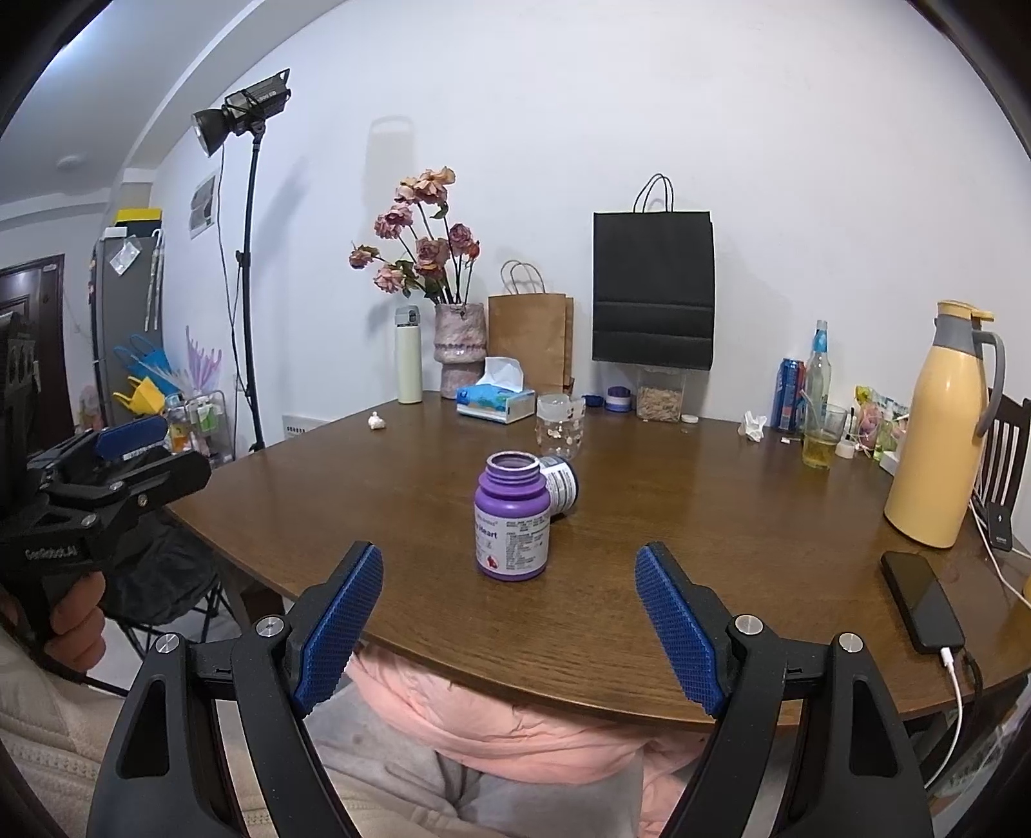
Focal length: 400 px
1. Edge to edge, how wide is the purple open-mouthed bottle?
6.1 centimeters
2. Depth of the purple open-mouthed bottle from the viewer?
29.9 centimeters
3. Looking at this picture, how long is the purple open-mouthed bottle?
11.0 centimeters
